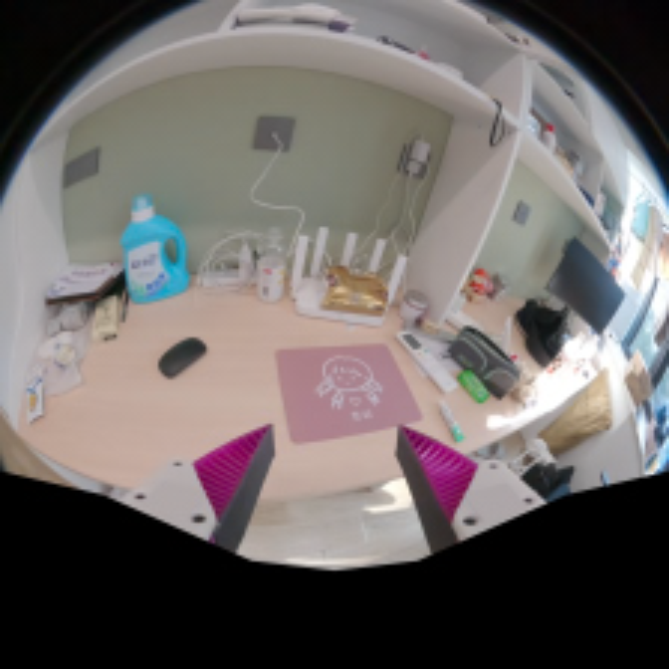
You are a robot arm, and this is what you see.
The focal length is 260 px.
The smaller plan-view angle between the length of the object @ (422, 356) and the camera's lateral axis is 57 deg.
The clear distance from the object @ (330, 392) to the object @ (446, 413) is 5.0 centimeters.
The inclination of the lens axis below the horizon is 42 deg.
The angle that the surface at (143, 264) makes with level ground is 86 deg.
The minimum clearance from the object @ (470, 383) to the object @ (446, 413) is 9.4 centimeters.
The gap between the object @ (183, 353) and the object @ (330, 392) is 15.1 centimeters.
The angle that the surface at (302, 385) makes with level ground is 2 deg.
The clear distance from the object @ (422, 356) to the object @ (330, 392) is 3.9 centimeters.
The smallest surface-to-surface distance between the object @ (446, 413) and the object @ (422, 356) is 4.1 centimeters.
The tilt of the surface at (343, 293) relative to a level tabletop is 47 deg.
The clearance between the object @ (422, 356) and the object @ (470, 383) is 1.5 centimeters.
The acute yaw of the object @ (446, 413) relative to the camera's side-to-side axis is 71 deg.
